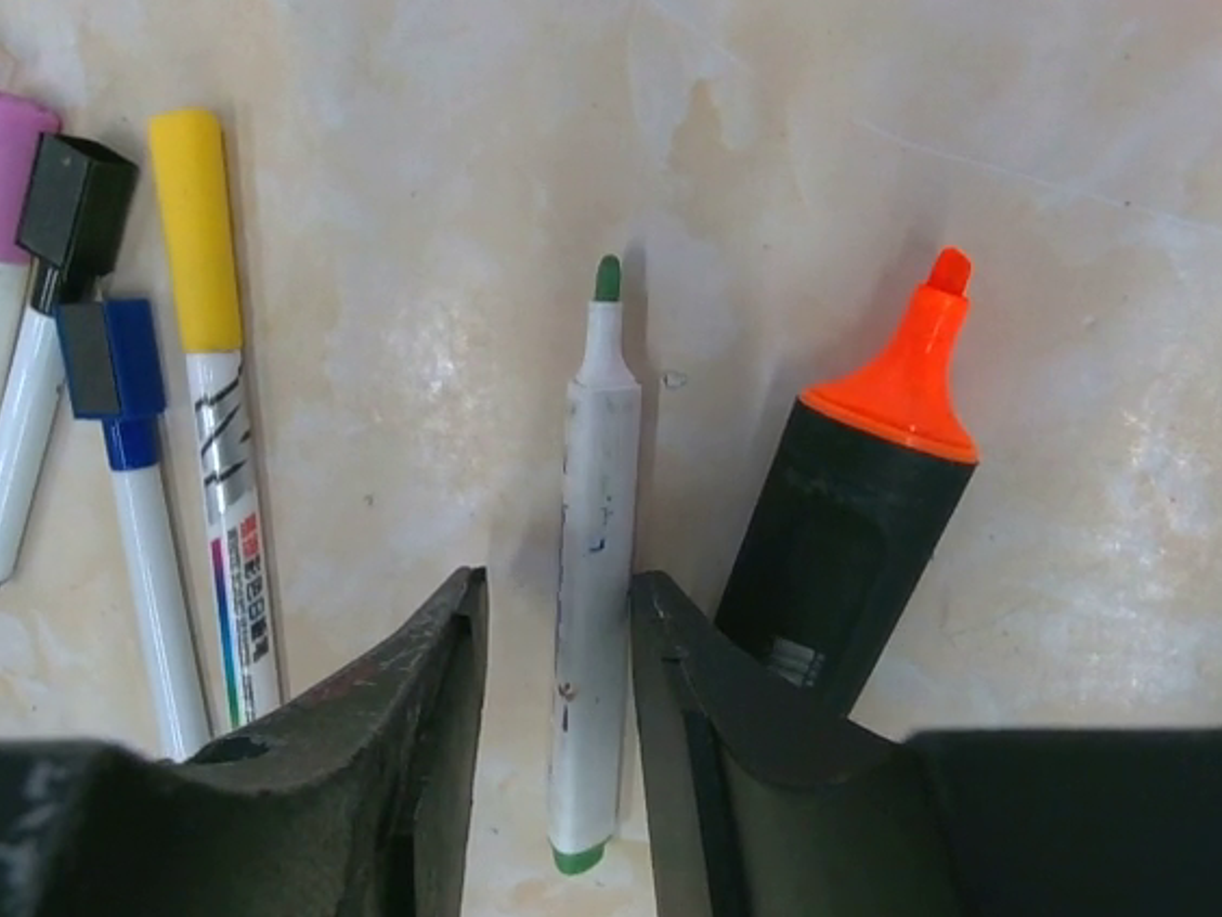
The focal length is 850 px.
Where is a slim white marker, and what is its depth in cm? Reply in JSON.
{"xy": [607, 395], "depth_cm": 14.0}
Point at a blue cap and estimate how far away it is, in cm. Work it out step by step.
Location: (111, 352)
Opposite edges: (101, 301), (130, 468)
Apparent span = sqrt((130 - 101)^2 + (468 - 301)^2) = 169 px
Actual span ≈ 3.2 cm
Depth = focal length * actual span / apparent span = 850 * 3.2 / 169 = 16.1 cm
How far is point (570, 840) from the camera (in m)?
0.155
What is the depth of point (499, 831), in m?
0.174
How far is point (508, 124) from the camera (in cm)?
14.0
